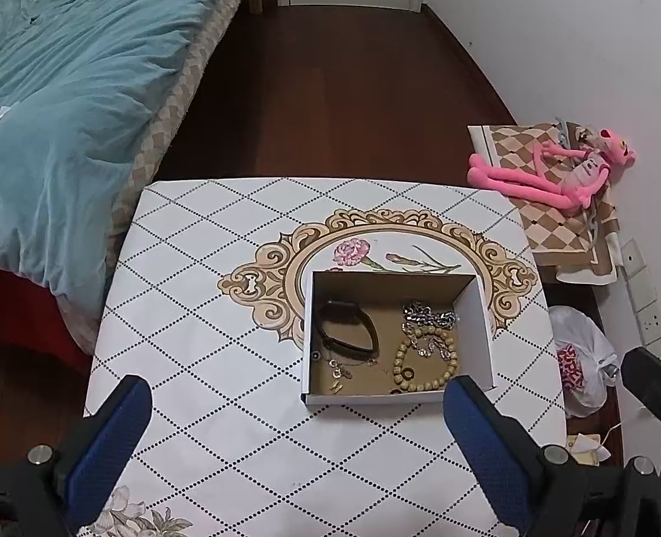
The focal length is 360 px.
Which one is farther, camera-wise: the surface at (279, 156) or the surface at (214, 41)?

The more distant is the surface at (279, 156).

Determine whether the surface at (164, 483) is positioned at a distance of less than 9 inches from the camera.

no

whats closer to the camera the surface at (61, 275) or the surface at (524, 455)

The surface at (524, 455) is the nearer one.

